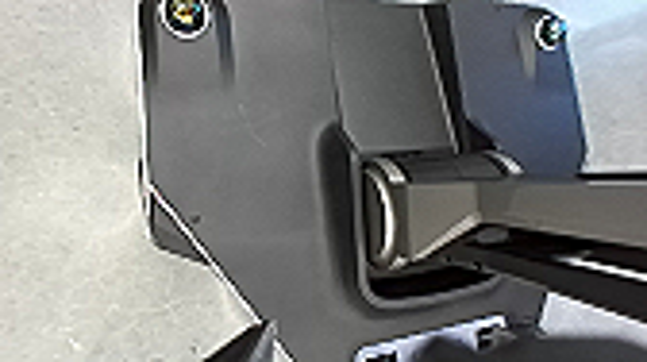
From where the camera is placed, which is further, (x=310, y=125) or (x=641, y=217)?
(x=310, y=125)

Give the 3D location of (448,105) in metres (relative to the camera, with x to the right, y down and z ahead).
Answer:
(0.186, -0.112, 0.520)

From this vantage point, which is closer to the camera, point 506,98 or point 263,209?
point 263,209

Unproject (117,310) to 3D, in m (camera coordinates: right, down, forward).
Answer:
(-0.382, 0.239, 0.647)

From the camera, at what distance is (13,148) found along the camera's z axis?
24.14 inches

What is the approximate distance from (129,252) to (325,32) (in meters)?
0.525

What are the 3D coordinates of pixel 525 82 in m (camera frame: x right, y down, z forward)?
(0.313, -0.152, 0.541)

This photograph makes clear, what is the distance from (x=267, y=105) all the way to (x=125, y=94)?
1.267ft

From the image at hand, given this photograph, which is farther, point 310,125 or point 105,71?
point 105,71

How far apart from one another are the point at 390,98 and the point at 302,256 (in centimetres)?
26.0

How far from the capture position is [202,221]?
1.255 feet

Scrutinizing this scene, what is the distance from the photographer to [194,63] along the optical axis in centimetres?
40.1

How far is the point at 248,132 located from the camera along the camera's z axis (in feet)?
1.339

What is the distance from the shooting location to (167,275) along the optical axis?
672 mm

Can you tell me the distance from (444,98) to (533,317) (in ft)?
1.119

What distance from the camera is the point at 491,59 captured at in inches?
20.69

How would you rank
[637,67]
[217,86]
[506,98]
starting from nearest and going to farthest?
[217,86] < [506,98] < [637,67]

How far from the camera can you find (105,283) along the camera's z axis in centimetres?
64.0

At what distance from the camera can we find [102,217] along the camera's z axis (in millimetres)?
633

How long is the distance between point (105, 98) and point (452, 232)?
654 millimetres

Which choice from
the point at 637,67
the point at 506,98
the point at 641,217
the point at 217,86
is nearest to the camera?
the point at 641,217

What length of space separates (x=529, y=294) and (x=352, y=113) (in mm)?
360

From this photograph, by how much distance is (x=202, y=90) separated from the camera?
401 millimetres
